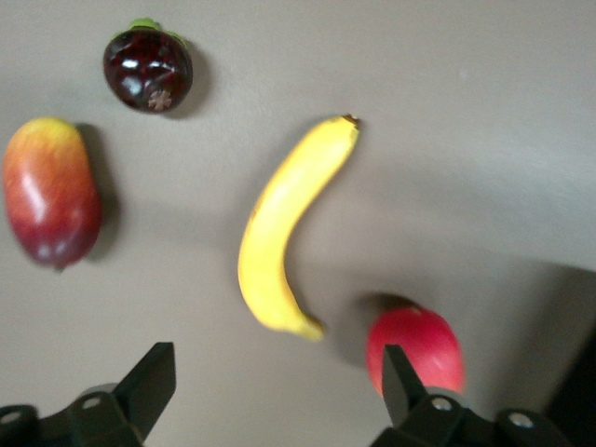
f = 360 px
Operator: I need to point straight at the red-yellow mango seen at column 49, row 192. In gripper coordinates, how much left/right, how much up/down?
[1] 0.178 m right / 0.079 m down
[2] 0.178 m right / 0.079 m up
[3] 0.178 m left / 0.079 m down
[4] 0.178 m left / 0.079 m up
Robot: 4
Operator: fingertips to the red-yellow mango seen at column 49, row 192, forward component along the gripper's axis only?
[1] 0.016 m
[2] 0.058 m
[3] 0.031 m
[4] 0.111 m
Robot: 4
